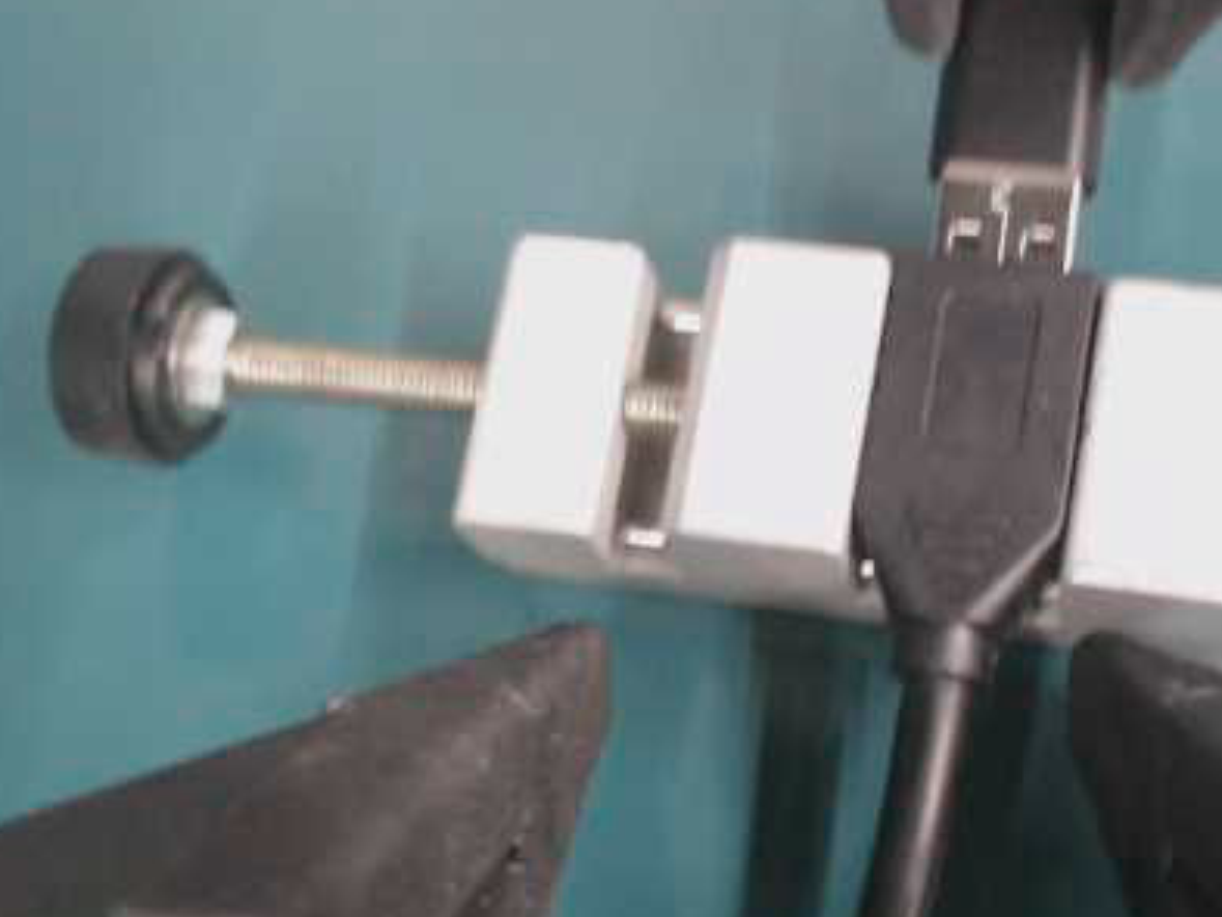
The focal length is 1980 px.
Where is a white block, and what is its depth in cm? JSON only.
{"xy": [545, 458], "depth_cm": 15.7}
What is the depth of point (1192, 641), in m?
0.153
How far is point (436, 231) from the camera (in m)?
0.188
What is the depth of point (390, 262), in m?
0.187
